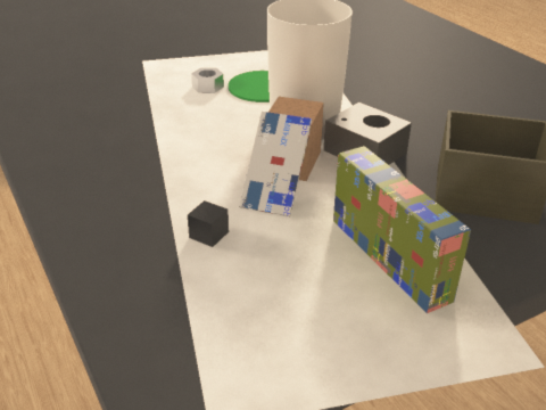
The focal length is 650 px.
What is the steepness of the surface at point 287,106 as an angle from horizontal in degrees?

0

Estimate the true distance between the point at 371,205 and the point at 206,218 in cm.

15.3

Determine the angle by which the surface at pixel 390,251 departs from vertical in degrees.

0

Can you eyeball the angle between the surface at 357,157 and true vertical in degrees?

90

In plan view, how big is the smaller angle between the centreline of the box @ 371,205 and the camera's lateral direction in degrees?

62

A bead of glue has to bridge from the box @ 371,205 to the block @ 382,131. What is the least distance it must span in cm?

7.9

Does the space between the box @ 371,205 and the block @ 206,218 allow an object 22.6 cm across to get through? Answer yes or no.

No

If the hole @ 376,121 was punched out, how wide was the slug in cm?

3.2

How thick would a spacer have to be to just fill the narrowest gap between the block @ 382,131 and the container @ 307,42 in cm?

1.3

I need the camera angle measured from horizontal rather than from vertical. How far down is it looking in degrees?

35

